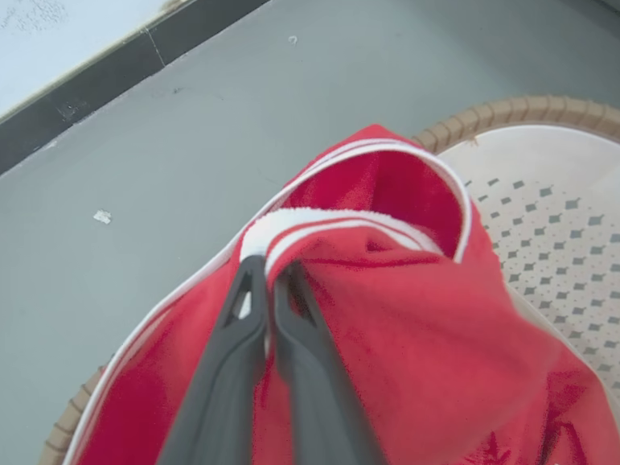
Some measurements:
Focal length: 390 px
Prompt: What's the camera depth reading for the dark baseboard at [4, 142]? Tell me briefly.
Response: Close to 33.3 centimeters.

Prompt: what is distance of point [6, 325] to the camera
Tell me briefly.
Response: Depth: 30.0 centimeters.

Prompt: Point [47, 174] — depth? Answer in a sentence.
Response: It's roughly 34.9 centimeters from the lens.

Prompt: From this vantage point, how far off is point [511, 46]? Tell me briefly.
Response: Roughly 37.3 centimeters from the viewpoint.

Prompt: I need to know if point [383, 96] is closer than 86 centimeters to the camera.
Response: yes

